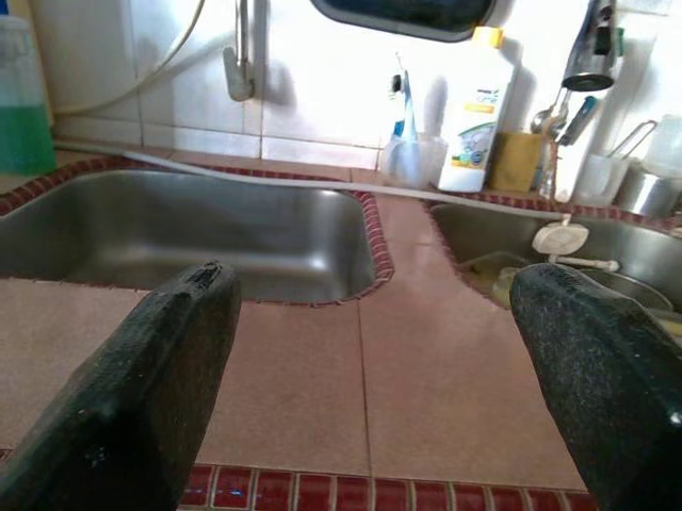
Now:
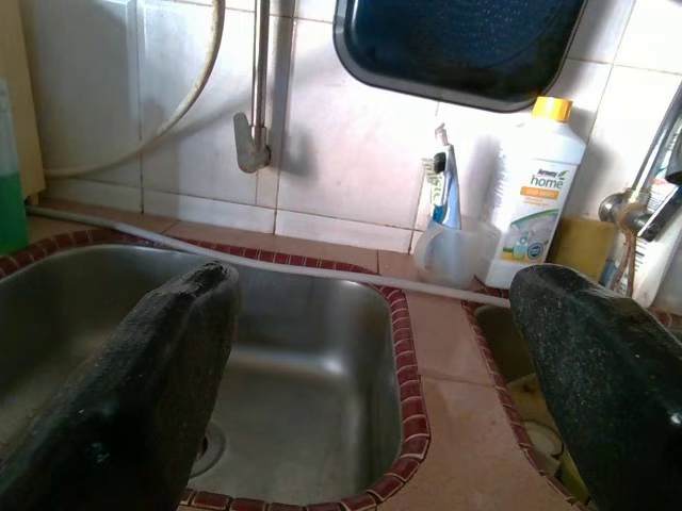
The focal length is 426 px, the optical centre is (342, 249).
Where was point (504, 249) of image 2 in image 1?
[452, 157]
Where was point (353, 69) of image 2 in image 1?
[322, 7]
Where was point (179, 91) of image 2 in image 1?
[171, 30]
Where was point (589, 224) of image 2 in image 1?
[522, 136]
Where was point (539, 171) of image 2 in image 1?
[478, 90]
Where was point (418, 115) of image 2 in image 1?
[378, 47]
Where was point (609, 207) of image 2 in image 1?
[538, 122]
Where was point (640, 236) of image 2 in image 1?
[559, 142]
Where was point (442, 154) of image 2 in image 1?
[398, 76]
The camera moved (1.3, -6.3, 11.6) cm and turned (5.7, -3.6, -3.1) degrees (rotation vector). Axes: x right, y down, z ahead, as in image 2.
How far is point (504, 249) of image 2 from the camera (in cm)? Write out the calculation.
Match in image 1: (452, 157)
Lens distortion: small
Without the rotation = (452, 157) rotated by (-5.7, 3.6, 3.1) degrees = (483, 206)
Disparity in y = 206 − 249 = -43 px
Pixels from centre = 206 − 249 = -43 px
Depth = (focal length × move down − pixels from centre × move ahead) / disparity = (426 × (-6.3) − (-43) × 11.6) / (-43) = (-2683.8 − (-498.8)) / (-43) = -2185 / (-43) = 50.8 cm
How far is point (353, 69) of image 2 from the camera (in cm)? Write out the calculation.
Match in image 1: (322, 7)
Lens distortion: small
Without the rotation = (322, 7) rotated by (-5.7, 3.6, 3.1) degrees = (360, 60)
Disparity in y = 60 − 69 = -9 px, too small to triangulate
Estimated depth ≈ 51.1 cm
